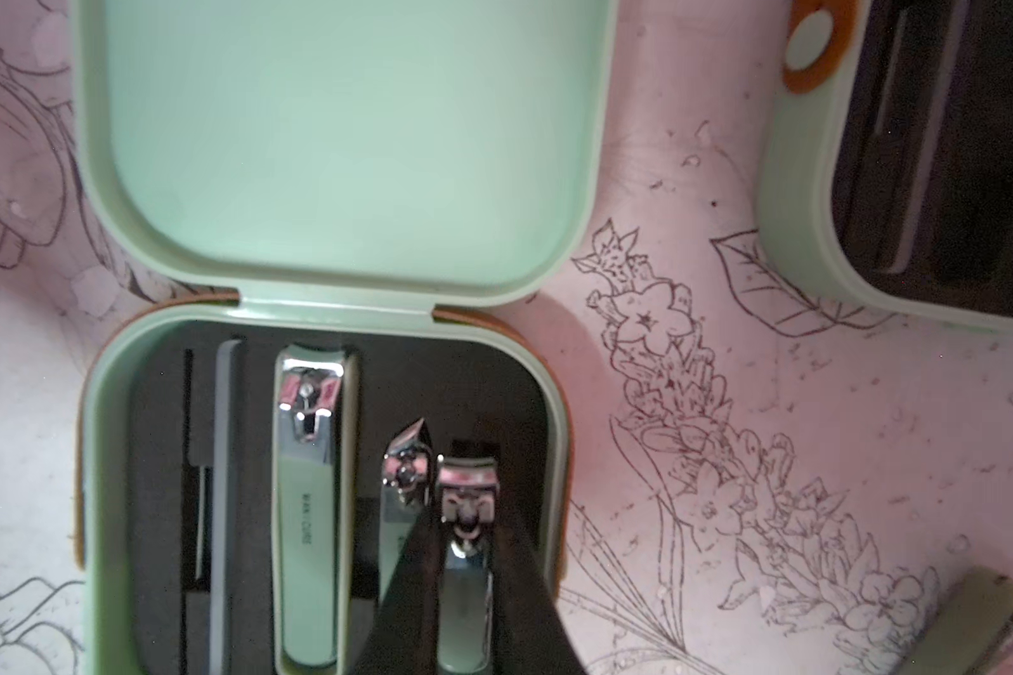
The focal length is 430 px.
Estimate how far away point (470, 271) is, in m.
0.100
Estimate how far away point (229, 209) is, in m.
0.095
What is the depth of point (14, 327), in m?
0.111
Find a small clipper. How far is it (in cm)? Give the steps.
Position in the image: (311, 370)
Edges: (276, 505), (336, 507)
Apparent size = √((336 - 276)² + (507 - 505)²) = 60 px
True size ≈ 1.4 cm
Depth = focal length · true size / apparent size = 430 · 1.4 / 60 = 10.0 cm
